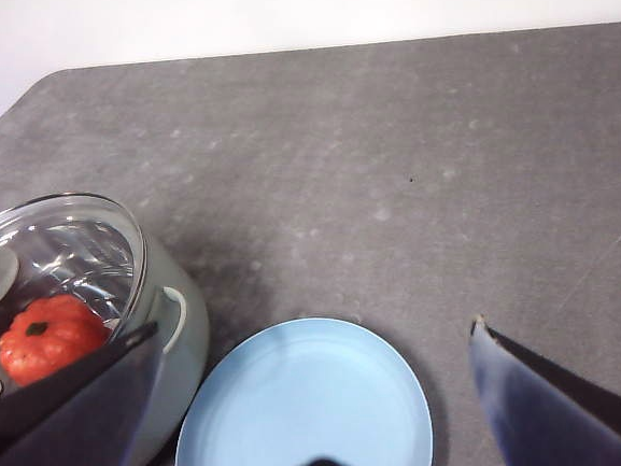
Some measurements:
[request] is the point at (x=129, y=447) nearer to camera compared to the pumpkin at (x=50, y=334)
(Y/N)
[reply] Y
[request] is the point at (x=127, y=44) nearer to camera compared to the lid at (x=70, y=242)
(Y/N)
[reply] N
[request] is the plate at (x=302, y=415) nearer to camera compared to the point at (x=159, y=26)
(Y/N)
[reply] Y
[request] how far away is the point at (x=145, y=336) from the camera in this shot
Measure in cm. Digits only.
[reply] 11.6
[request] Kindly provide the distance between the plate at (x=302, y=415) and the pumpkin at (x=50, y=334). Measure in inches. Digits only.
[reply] 8.4
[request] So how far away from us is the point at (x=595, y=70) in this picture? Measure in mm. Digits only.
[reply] 565
